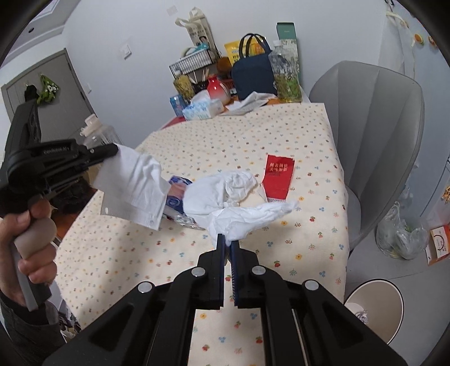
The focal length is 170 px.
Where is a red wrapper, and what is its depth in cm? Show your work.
Location: (278, 177)
Edges: (263, 176), (291, 181)
Size in the image = sqrt((291 - 263)^2 + (181 - 176)^2) = 28 px
True size ≈ 4.6 cm
Distance from the camera = focal length * true size / size in the image = 170 * 4.6 / 28 = 27.9 cm
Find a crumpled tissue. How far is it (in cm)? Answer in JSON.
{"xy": [225, 194], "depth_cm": 23.9}
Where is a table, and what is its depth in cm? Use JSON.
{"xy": [309, 146], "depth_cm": 30.5}
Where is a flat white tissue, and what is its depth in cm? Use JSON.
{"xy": [132, 186], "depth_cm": 19.9}
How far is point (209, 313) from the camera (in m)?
0.156
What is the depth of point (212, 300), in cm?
6.2
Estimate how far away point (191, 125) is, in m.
0.595
